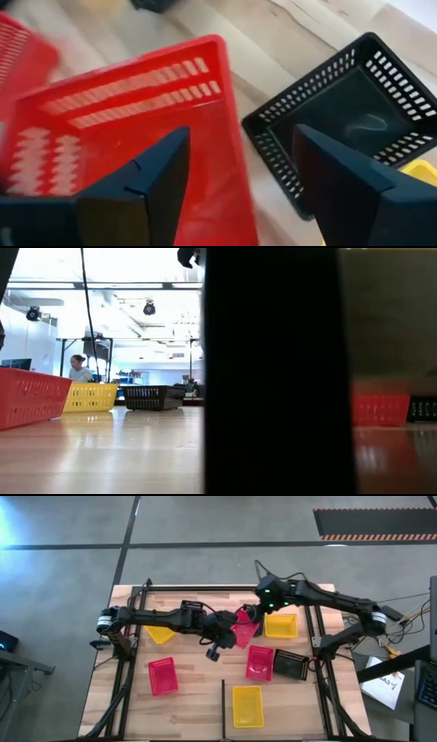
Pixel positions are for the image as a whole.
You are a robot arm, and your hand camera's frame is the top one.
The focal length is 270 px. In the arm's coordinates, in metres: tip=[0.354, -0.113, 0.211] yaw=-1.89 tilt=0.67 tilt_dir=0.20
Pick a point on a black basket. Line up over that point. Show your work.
Black basket: pixel (352, 119)
Spot straight below the gripper: (303, 149)
Gap right in the image ~ 0.054 m
Gap up in the image ~ 0.032 m
Image right, in the arm's axes = (cos(yaw), sin(yaw)) = (cos(-1.89), sin(-1.89)) = (-0.314, -0.949)
Image up, in the arm's axes = (-sin(yaw), cos(yaw)) = (0.949, -0.314)
Move = gap right * image right + gap up * image up = 0.054 * (-0.314, -0.949) + 0.032 * (0.949, -0.314) = (0.013, -0.061) m
Target = tip + move = (0.354, -0.113) + (0.013, -0.061) = (0.367, -0.174) m
Distance to move = sqrt(0.013**2 + (-0.061)**2) = 0.062 m
Already lined up (within 0.02 m)? 0.062 >= 0.02, so no
